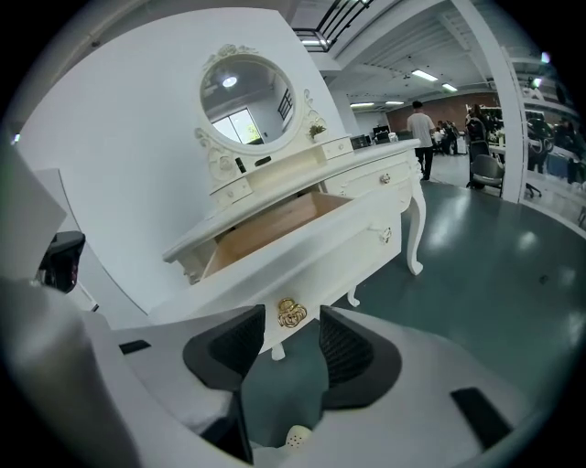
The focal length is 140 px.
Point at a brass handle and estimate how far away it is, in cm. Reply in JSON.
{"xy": [292, 313], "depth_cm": 14.0}
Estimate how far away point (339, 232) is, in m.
0.15
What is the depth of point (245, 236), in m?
0.39
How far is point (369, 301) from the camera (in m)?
0.70
